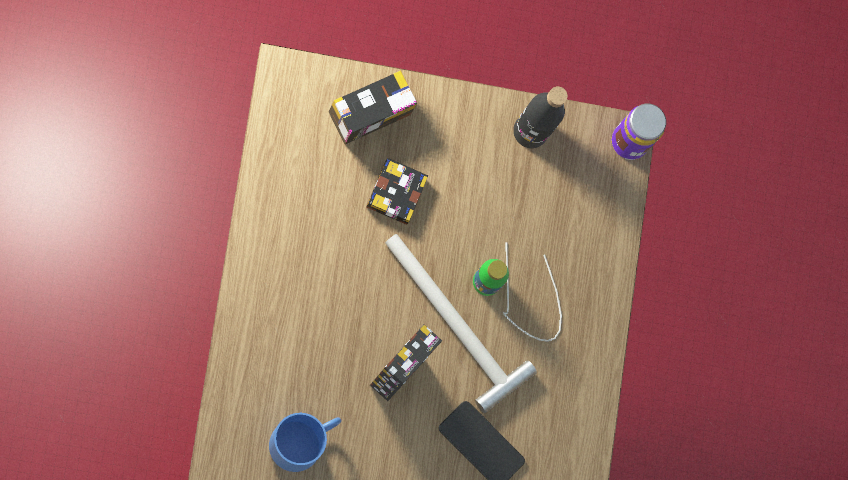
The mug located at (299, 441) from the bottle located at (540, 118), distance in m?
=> Just about 0.65 metres.
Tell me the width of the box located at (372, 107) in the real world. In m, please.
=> My estimate is 0.07 metres.
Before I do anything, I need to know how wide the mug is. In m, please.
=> Around 0.08 metres across.
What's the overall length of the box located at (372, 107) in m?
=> I'd guess 0.13 metres.
